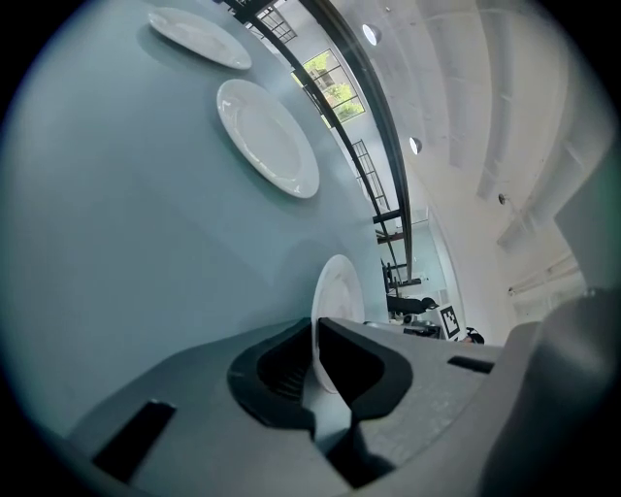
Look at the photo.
Please report the distance between the lens and the surface at 295,281. (Unit: inches) Round it.
5
From the camera, how far is the surface at 443,279, in inches? Round it.
161
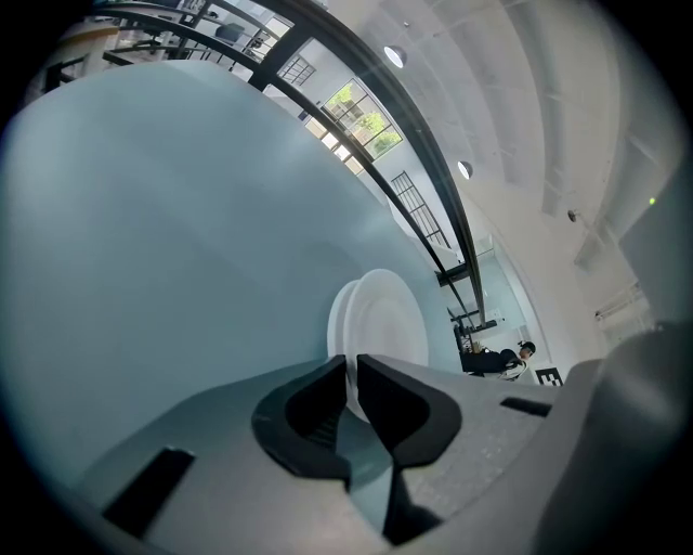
Please report the distance between the lens and the surface at 256,270. (Unit: inches) Round it.
4
From the camera, how far is the surface at 447,253, in inches? Round it.
121
